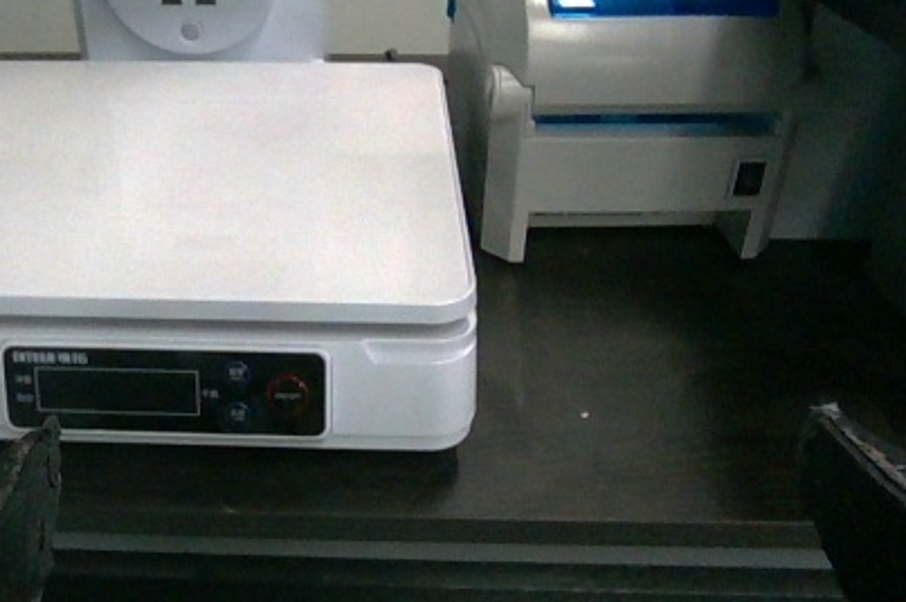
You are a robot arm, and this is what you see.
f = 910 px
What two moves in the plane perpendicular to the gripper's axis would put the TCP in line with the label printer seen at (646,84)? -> 14.9 cm to the right, 9.6 cm down
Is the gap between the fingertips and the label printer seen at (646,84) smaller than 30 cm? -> No
